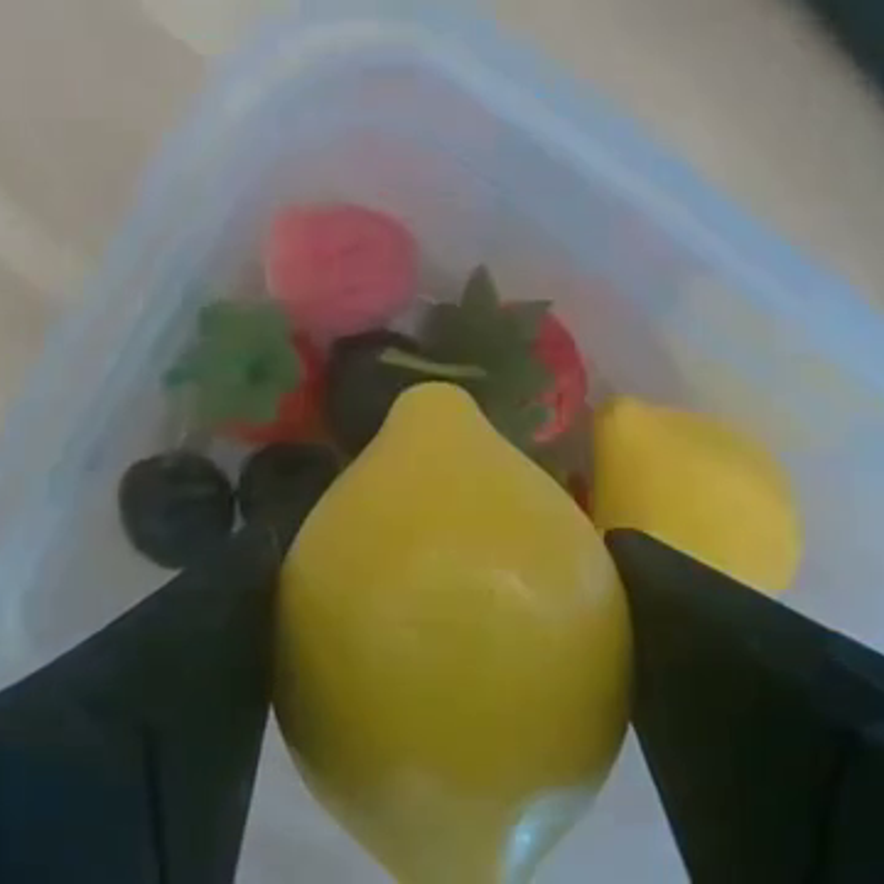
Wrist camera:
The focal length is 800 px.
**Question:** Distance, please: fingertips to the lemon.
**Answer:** Distance is 2.6 centimetres.

